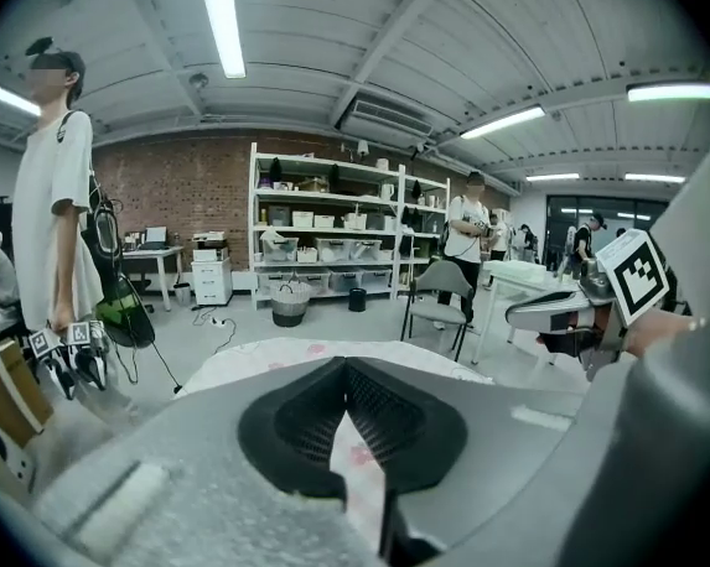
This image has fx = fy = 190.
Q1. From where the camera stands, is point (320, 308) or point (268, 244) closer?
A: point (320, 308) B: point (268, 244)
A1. B: point (268, 244)

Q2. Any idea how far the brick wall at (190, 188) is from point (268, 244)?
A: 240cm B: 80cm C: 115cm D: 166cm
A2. D: 166cm

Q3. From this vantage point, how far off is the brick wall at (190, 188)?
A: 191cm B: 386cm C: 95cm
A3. A: 191cm

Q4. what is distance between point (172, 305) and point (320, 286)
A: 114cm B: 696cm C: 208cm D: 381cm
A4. C: 208cm

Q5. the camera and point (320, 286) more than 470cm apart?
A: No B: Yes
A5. A: No

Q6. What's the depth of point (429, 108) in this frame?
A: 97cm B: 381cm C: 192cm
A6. C: 192cm

